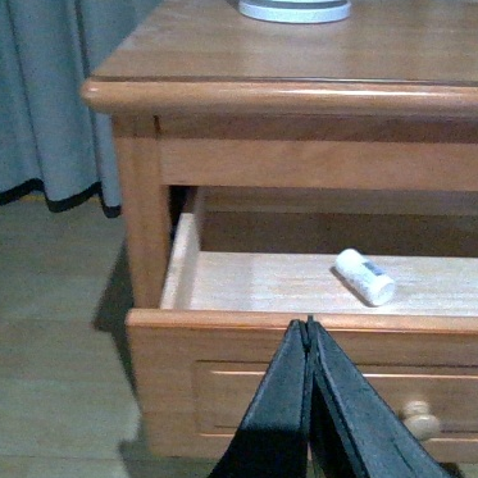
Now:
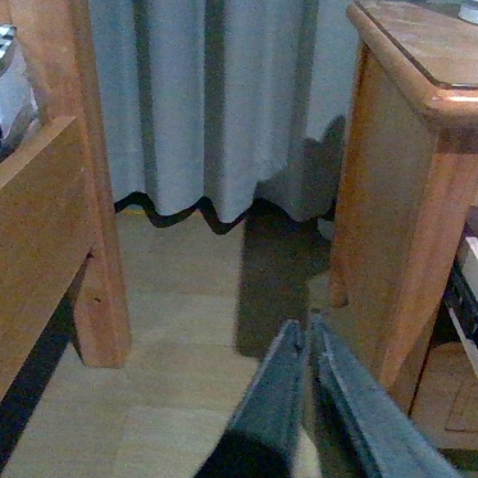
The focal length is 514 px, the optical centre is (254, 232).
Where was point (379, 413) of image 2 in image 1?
on the gripper
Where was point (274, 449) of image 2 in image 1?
on the gripper
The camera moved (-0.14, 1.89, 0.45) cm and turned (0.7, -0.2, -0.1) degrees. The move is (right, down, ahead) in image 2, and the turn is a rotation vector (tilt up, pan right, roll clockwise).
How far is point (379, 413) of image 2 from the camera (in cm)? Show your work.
In image 1: it moves with the camera, so can't triangulate
Depth by eye ≈ 7.3 cm
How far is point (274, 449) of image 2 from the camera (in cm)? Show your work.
In image 1: it moves with the camera, so can't triangulate
Depth by eye ≈ 6.6 cm
